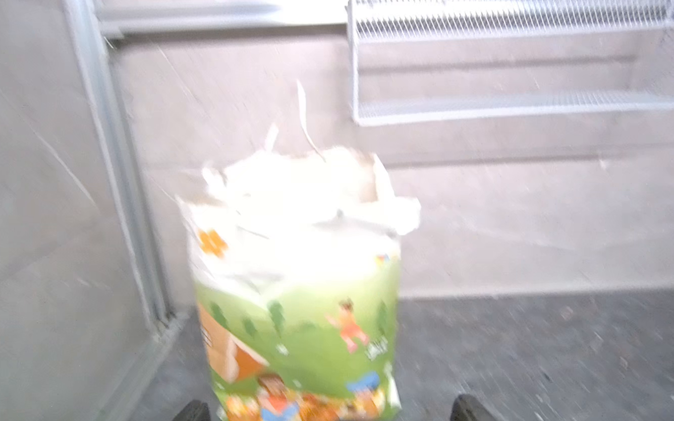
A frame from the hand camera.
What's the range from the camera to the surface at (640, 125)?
53.2 cm
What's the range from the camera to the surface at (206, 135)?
52.3 cm
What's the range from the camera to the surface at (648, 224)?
58.0 cm
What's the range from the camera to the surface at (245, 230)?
26.5 cm
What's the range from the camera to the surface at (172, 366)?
45.0 cm
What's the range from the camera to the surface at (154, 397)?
40.4 cm
